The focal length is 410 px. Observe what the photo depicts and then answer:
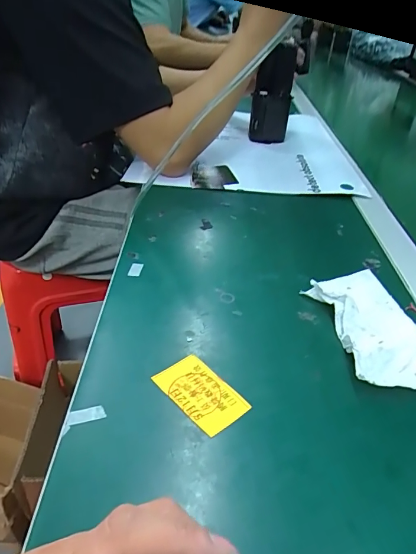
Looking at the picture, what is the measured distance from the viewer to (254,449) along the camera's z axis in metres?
0.262

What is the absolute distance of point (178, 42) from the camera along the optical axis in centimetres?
105.4

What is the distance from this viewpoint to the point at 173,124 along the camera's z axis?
0.591 metres

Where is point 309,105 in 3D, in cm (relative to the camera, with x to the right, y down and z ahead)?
(23.9, -40.5, 95.9)

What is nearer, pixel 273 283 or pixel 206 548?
pixel 206 548

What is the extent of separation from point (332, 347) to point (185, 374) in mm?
126

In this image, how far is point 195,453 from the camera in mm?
259

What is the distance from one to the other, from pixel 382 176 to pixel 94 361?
5.076ft

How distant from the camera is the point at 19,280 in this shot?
2.728 ft

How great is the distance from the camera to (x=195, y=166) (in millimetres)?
605

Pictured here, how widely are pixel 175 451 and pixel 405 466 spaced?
0.146 m

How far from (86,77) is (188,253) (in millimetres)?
263

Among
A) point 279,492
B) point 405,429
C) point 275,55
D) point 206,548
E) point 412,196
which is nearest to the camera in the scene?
point 206,548

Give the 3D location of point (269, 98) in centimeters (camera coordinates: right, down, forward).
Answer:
(10.3, -29.9, 68.3)

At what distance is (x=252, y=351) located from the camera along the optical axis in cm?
33.5

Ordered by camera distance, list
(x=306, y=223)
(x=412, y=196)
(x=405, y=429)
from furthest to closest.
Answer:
1. (x=412, y=196)
2. (x=306, y=223)
3. (x=405, y=429)

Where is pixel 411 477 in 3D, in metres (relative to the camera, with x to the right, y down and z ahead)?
(0.127, 0.125, 0.253)

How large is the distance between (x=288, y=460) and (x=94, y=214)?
0.556 metres

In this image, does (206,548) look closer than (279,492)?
Yes

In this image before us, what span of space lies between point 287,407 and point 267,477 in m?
0.054

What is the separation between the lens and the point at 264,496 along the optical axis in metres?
0.243

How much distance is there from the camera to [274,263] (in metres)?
0.433

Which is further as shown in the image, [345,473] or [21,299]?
[21,299]
